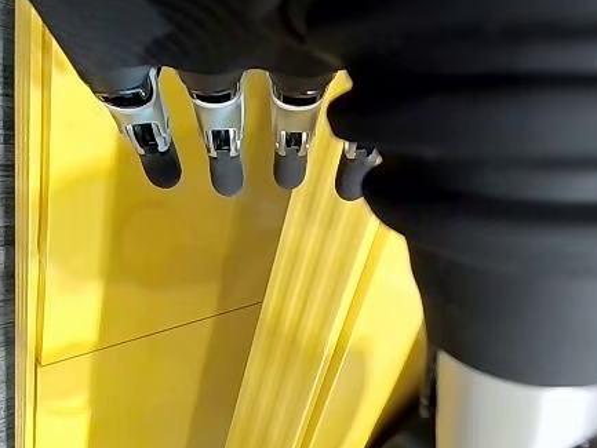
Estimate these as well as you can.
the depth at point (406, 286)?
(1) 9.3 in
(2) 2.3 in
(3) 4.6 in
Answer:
1
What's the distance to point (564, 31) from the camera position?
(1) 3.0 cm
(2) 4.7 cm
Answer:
2
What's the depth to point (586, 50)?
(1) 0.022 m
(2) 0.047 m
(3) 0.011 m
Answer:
2
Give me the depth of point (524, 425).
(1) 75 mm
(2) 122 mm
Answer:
1
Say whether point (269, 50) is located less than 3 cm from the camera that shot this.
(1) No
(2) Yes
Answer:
1
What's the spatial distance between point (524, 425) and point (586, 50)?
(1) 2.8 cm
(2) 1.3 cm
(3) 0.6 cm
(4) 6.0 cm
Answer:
4
